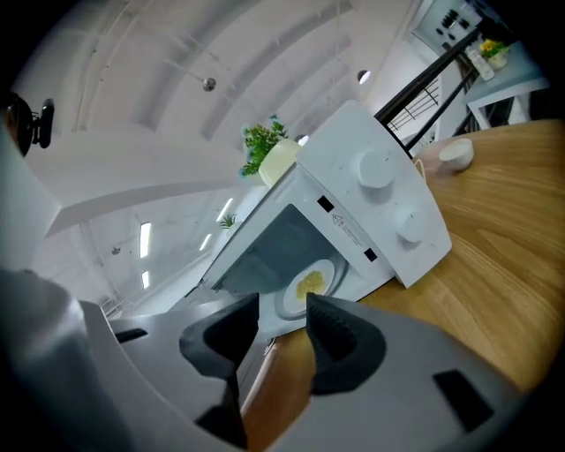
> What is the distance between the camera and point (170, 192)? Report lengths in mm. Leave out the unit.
1300
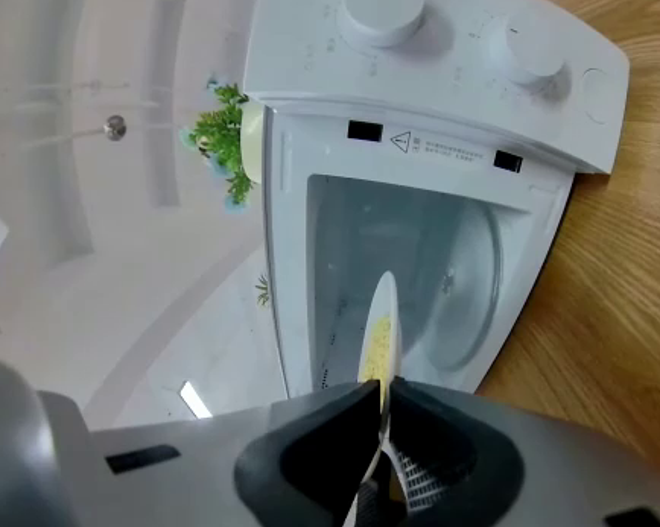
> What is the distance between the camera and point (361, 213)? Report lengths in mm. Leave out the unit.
407
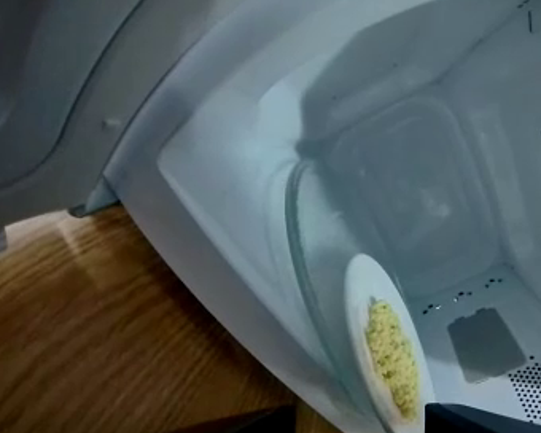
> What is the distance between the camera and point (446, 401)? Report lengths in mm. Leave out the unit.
141
